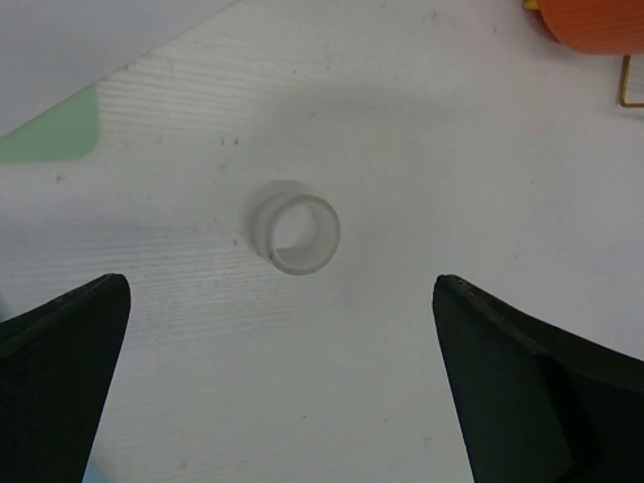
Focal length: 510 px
If a curtain were drawn across the photo starting from the right edge, would the green clipboard at (63, 133) be hidden before the centre is? Answer: No.
Pushing it toward the image centre, which direction does the green clipboard at (63, 133) go: left or right? Answer: Right.
